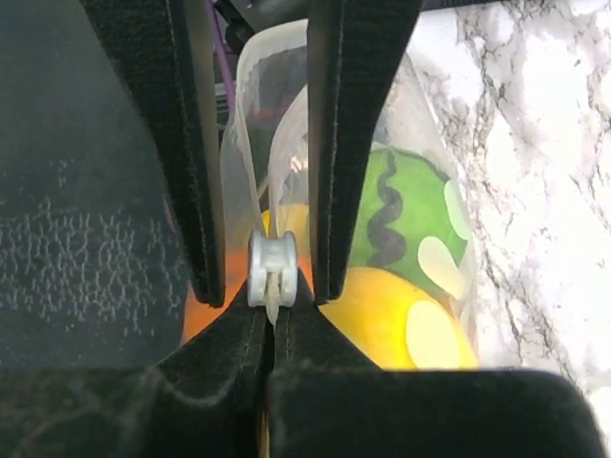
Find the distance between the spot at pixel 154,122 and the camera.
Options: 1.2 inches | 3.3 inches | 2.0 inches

3.3 inches

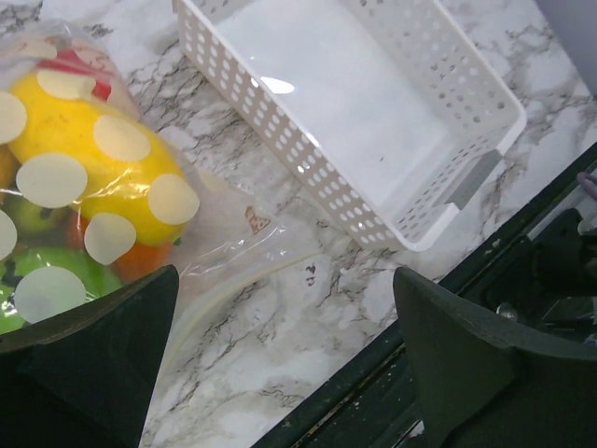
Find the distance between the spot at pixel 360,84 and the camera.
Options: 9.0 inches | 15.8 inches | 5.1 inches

15.8 inches

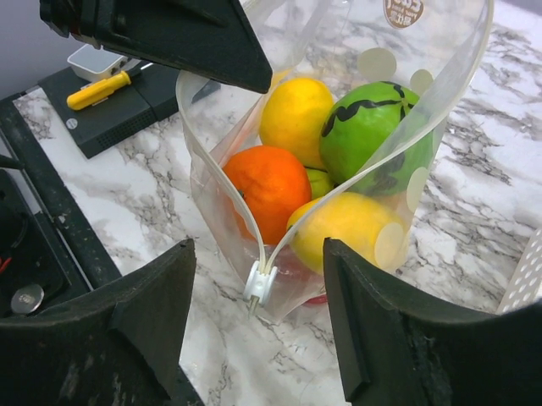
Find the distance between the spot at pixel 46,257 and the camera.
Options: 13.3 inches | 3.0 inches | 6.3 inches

13.3 inches

